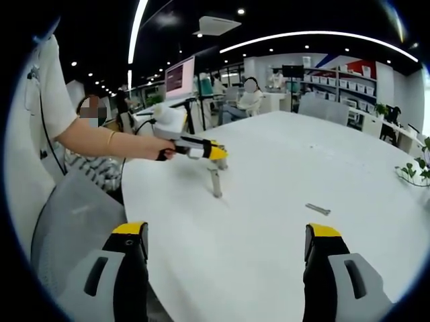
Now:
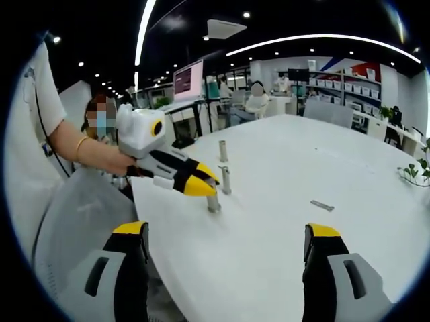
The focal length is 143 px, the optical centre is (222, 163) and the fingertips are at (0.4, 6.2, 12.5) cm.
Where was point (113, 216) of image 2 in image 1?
[105, 219]
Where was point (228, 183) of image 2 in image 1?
[219, 186]
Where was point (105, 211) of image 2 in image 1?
[97, 214]
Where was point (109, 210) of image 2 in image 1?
[101, 213]
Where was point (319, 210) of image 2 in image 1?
[315, 213]
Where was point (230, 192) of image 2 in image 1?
[221, 195]
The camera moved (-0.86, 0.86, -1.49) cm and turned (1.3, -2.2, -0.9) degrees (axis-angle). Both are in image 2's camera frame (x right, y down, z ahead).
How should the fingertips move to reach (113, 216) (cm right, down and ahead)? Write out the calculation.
In image 1: (105, 219)
Lens distortion: too large to triangulate
Estimated depth ~ 21.8 cm
Right of the camera ~ -22.5 cm
Down from the camera ~ 11.0 cm
From the fingertips = (right, down, depth) - fingertips = (-22.5, 11.0, 21.8) - (0.4, 6.2, 12.5) = (-22.9, 4.8, 9.3) cm
Between the fingers? no
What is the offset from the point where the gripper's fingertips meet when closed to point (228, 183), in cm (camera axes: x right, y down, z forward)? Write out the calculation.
In image 1: (219, 186)
Lens distortion: small
Corrected for the turn = (219, 186) rotated by (-1.3, 2.2, 0.9) degrees = (224, 189)
Parallax in y = 189 - 183 = 6 px, too small to triangulate
Estimated depth ~ 29.8 cm
Right of the camera ~ 1.4 cm
Down from the camera ~ 4.2 cm
From the fingertips = (right, down, depth) - fingertips = (1.4, 4.2, 29.8) - (0.4, 6.2, 12.5) = (1.0, -2.0, 17.3) cm
Between the fingers? no
